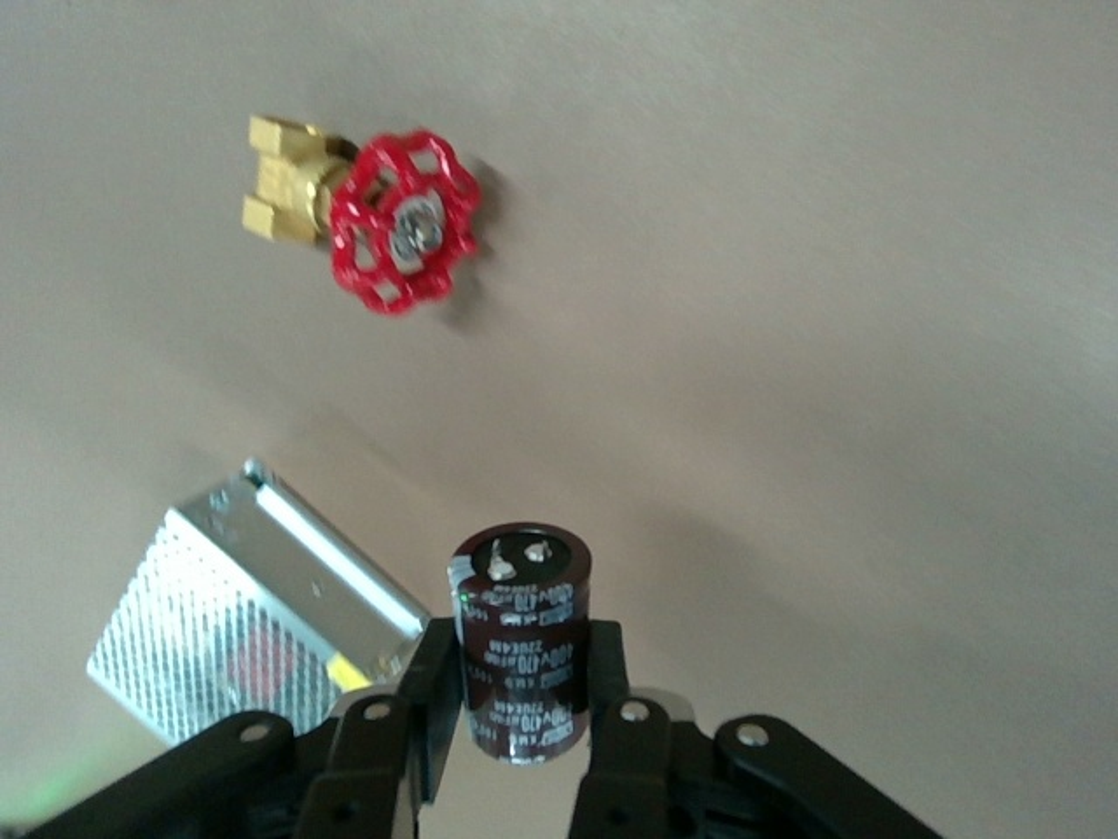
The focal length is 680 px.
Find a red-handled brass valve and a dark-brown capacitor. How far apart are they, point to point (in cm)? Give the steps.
Red-handled brass valve: pixel (376, 207), depth ≈ 17.8 cm
Dark-brown capacitor: pixel (523, 642), depth ≈ 13.9 cm
Offset across the image ≈ 11.0 cm
Depth offset = 17.8 - 13.9 = 3.9 cm
Total distance = √(offset across the image² + depth offset²) = √(11.0² + 3.9²) = 11.7 cm
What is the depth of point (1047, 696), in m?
0.210
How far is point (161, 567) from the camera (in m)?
0.249
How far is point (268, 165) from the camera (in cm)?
20.3
